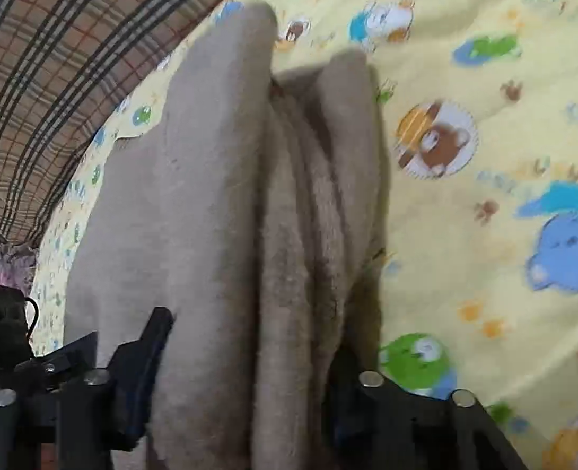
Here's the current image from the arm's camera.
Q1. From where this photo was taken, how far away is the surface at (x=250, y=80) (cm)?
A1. 10.5 cm

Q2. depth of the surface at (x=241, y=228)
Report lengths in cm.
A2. 9.3 cm

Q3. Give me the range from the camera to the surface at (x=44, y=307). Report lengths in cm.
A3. 45.0 cm

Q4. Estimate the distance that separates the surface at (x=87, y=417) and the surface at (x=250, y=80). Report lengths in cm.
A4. 11.3 cm

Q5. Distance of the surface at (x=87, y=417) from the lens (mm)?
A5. 56 mm

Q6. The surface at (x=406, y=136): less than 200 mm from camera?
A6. Yes

